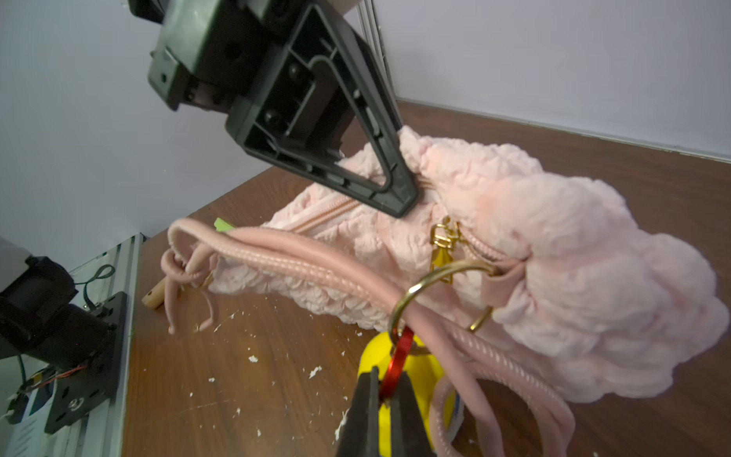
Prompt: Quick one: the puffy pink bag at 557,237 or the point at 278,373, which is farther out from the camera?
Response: The point at 278,373, it's more distant.

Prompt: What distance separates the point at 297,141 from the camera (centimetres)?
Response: Somewhere near 13.6 cm.

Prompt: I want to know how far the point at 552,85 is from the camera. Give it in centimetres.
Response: Maybe 44.5 cm.

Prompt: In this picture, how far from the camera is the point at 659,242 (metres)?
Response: That's 0.079 m.

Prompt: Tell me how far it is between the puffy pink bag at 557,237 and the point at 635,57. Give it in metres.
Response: ~0.459 m

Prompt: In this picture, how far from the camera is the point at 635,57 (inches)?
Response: 13.6 in.

